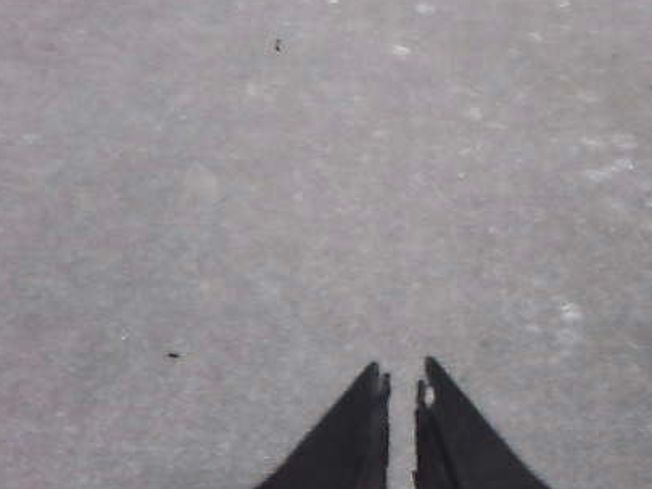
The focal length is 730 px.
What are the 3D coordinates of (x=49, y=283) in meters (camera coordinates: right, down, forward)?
(-0.103, 0.014, 0.289)

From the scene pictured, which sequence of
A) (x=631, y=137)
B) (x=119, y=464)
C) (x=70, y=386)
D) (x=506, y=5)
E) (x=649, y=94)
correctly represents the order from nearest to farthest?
(x=119, y=464) < (x=70, y=386) < (x=631, y=137) < (x=649, y=94) < (x=506, y=5)

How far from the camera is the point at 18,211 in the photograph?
32.0 cm

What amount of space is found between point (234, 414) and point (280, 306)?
0.168 ft

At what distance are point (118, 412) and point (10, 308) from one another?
6.5 centimetres

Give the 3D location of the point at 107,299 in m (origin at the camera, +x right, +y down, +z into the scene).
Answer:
(-0.081, 0.020, 0.284)

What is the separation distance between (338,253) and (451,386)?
0.200 meters

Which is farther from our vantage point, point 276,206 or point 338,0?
point 338,0

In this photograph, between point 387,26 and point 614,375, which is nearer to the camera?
point 614,375

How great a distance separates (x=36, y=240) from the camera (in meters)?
0.307

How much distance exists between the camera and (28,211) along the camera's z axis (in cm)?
32.0

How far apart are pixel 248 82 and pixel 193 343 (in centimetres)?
19.6

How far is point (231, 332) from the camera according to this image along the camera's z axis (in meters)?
0.274

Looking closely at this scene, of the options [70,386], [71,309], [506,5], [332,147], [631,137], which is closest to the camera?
[70,386]

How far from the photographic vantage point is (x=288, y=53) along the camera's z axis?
0.450m

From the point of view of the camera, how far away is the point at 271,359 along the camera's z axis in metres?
0.266

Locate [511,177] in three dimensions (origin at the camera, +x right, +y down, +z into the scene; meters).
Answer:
(0.094, -0.034, 0.363)

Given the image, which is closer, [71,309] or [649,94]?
[71,309]

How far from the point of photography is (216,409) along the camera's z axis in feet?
0.816

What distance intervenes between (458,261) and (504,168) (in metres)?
0.082

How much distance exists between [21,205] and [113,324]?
0.084m

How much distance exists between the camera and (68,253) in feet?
0.993

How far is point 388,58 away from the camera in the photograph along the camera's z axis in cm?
45.7
